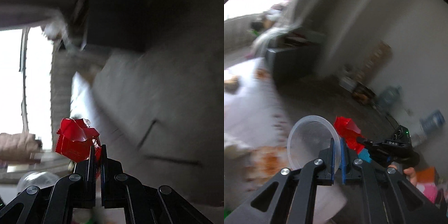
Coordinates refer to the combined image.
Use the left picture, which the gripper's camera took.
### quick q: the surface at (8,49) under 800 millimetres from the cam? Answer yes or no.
no

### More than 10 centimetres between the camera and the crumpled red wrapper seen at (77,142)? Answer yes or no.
yes

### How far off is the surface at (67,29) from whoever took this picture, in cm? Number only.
75.6

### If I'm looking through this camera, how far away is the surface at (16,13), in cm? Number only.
59.0

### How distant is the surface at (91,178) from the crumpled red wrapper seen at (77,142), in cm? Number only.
7.2

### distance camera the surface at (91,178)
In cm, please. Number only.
8.0

